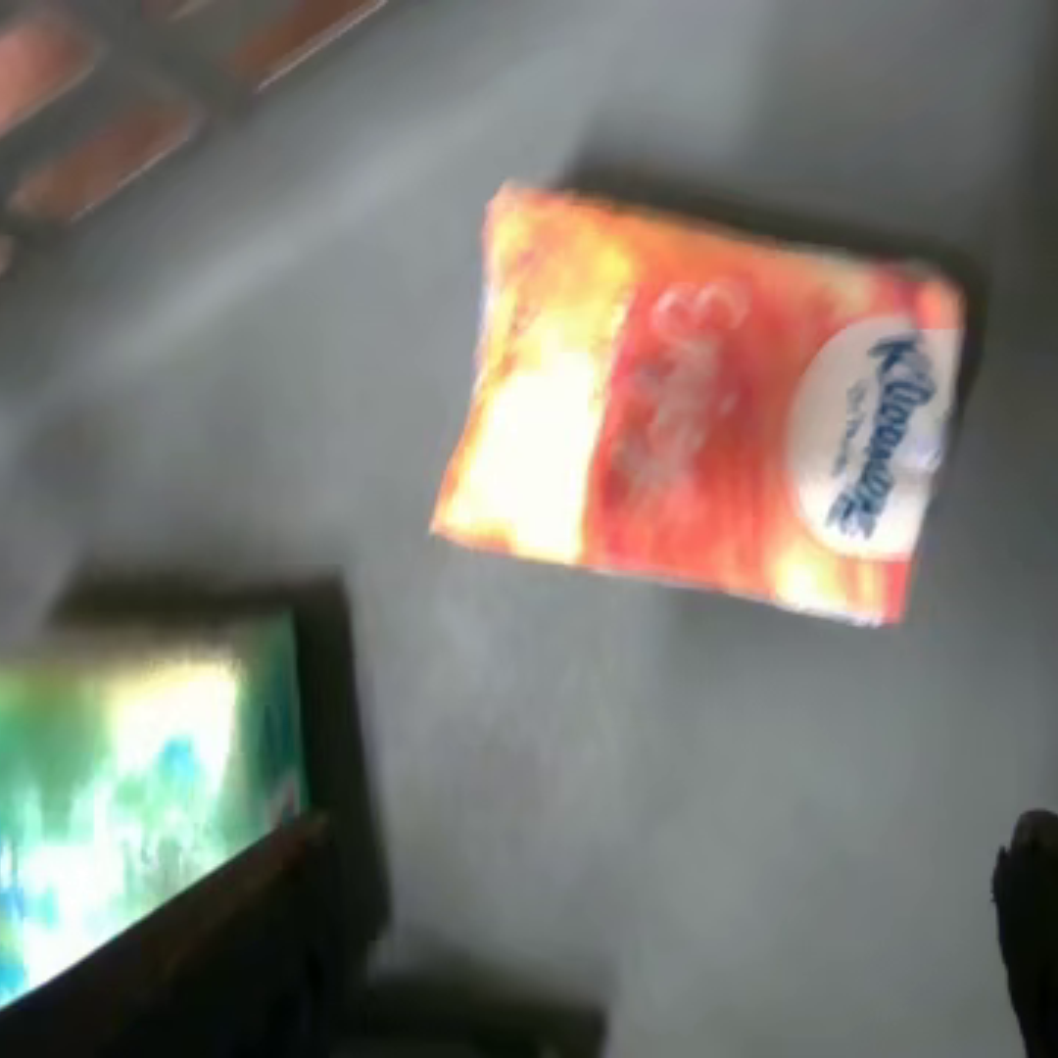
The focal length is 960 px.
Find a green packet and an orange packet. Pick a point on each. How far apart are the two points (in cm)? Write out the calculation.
Green packet: pixel (124, 724), depth: about 14.8 cm
Orange packet: pixel (700, 451), depth: about 13.7 cm
Offset across the image: about 9.9 cm
Depth offset = 14.8 - 13.7 = 1.1 cm
Total distance = sqrt(offset across the image^2 + depth offset^2) = sqrt(9.9^2 + 1.1^2) = 10.0 cm
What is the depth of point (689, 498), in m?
0.139
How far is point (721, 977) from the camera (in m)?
0.183
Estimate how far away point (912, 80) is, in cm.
15.6
